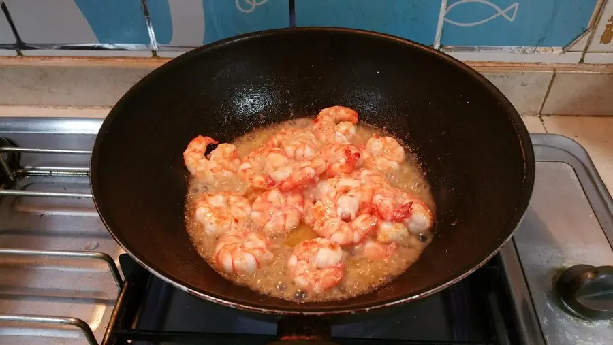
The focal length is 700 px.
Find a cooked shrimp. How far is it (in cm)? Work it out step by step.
Position in the image: (345, 228)
Edge pixels: (315, 231), (374, 226)
Size in pixels = sqrt((374 - 315)^2 + (231 - 226)^2) = 59 px
Physical size ≈ 4.4 cm
Distance = focal length * physical size / size in pixels = 700 * 4.4 / 59 = 52.2 cm
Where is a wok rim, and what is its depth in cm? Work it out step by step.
Position in the image: (315, 309)
Edge pixels: (93, 186), (532, 176)
Size in pixels = sqrt((532 - 93)^2 + (186 - 176)^2) = 439 px
Physical size ≈ 28.2 cm
Distance = focal length * physical size / size in pixels = 700 * 28.2 / 439 = 45.0 cm
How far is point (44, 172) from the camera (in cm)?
62.4
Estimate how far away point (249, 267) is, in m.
0.509
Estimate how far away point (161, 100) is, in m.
0.555
